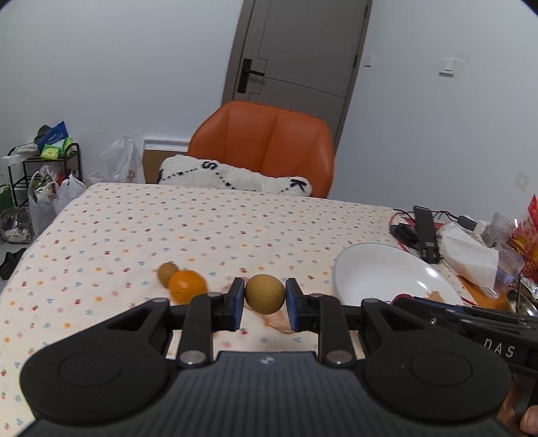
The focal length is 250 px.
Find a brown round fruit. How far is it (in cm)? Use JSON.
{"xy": [265, 293], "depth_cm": 14.5}
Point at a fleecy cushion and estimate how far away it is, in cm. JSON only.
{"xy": [235, 178], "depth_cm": 73.3}
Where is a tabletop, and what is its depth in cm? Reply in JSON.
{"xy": [168, 229], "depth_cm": 34.3}
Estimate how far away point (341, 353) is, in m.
0.062
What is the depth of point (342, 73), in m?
1.483
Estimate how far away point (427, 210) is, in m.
0.444
